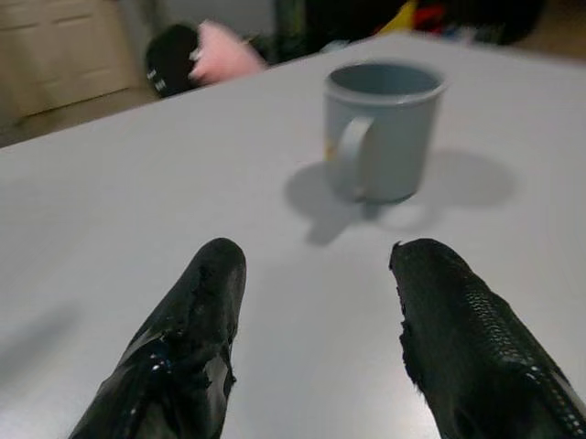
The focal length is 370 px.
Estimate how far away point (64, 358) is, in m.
0.20
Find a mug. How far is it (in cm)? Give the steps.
Pixel: (377, 127)
Endpoints: (325, 124), (430, 140)
Apparent size = √((430 − 325)² + (140 − 124)²) = 106 px
Real size ≈ 7.2 cm
Distance from the camera = focal length × real size ÷ apparent size = 370 × 7.2 ÷ 106 = 25.1 cm
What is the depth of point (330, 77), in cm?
26.6
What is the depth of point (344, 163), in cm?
22.8
